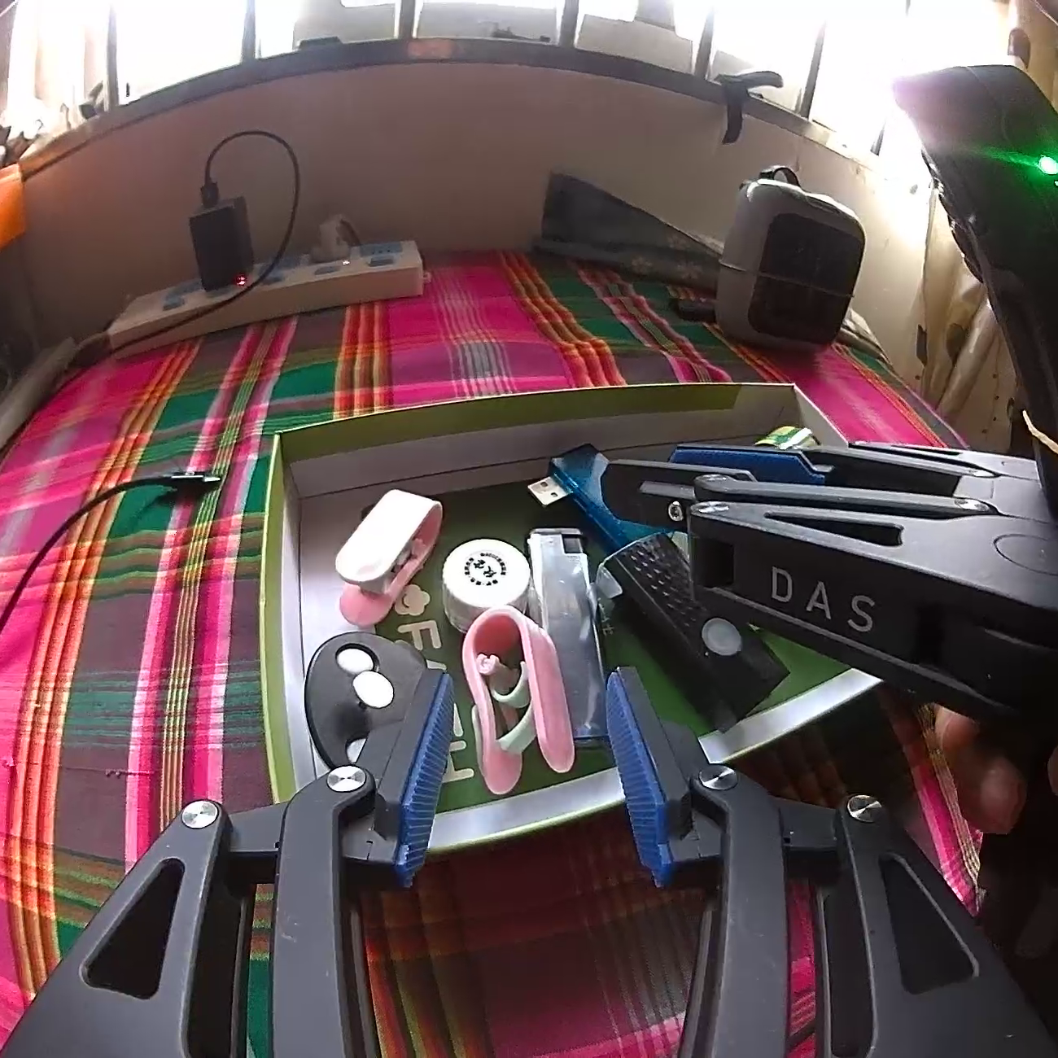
If the black key fob must end up exactly halfway across the photo, which way does it travel, right or left?
right
Would pushing the black key fob away from the pink clip at x=519, y=692 send it rightward in this image?
no
